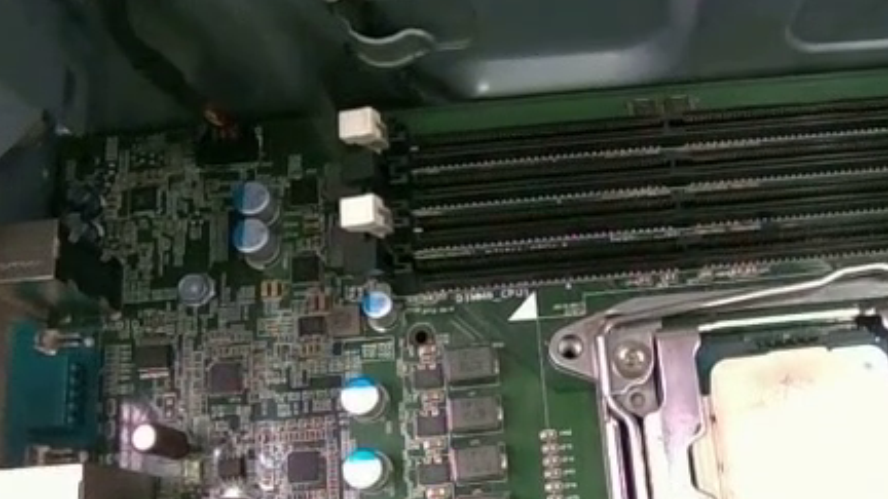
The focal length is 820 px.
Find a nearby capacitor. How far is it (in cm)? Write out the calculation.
Location: (366, 465)
Opposite edges: (342, 470), (393, 470)
Apparent size = 393 − 342 = 51 px
Actual size ≈ 1.0 cm
Distance = focal length × actual size / apparent size = 820 × 1.0 / 51 = 16.1 cm
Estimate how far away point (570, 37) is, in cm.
18.4
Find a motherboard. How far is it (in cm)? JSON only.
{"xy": [165, 228], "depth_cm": 18.8}
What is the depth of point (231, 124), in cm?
18.3
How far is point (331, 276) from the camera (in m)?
0.185
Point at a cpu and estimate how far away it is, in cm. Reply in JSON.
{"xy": [802, 444], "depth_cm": 16.8}
